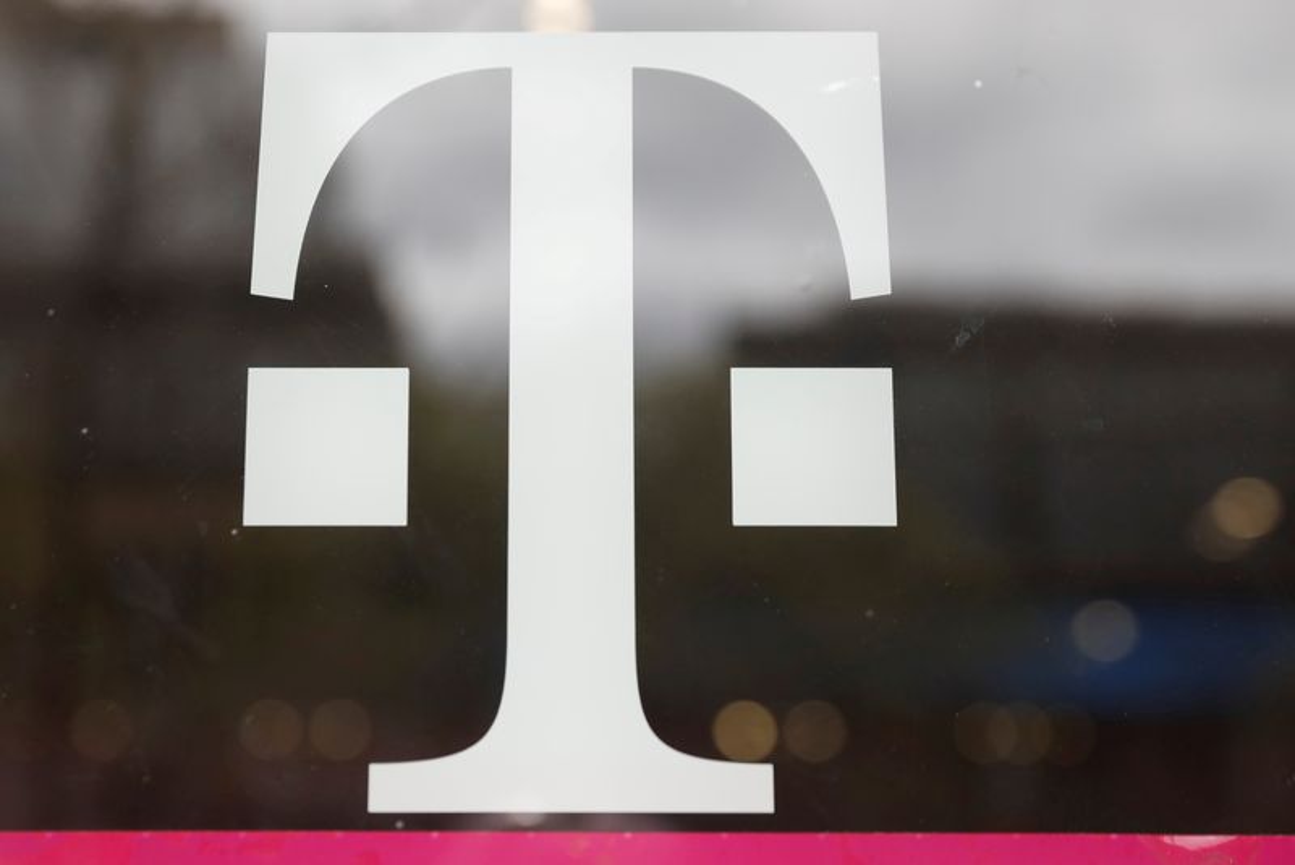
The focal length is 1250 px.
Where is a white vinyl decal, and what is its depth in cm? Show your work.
Location: (590, 376)
Opposite edges: (583, 39), (602, 810)
Size in the image = √((602 - 583)² + (810 - 39)²) = 771 px
True size ≈ 29.2 cm
Distance from the camera = focal length · true size / size in the image = 1250 · 29.2 / 771 = 47.3 cm
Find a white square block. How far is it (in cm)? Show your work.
Location: (813, 447)
Opposite edges: (732, 418), (894, 477)
Size in the image = √((894 - 732)² + (477 - 418)²) = 172 px
True size ≈ 6.5 cm
Distance from the camera = focal length · true size / size in the image = 1250 · 6.5 / 172 = 47.2 cm
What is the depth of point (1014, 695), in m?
0.462
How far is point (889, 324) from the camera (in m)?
0.473
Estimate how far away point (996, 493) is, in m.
0.469
